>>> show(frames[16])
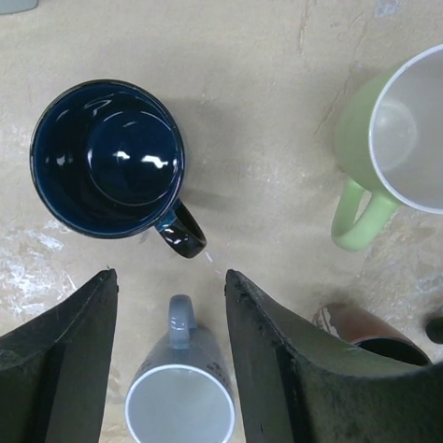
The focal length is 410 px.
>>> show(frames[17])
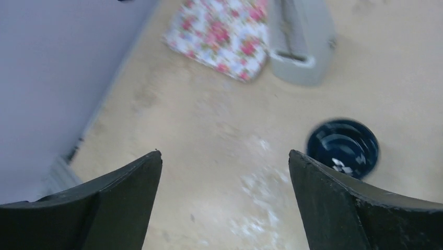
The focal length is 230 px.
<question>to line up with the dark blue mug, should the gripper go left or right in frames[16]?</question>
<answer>Left</answer>
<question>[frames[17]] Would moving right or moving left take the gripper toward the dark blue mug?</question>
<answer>Right</answer>
